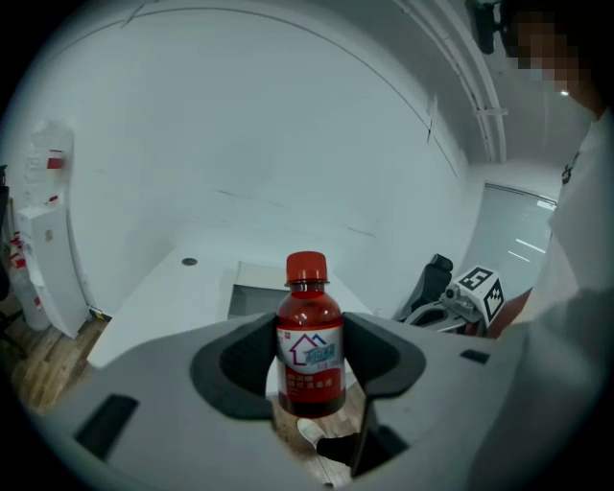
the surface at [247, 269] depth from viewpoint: 45.4 cm
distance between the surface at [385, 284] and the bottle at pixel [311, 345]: 134.5 cm
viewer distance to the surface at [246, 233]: 61.5 cm
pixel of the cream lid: no cream lid in view
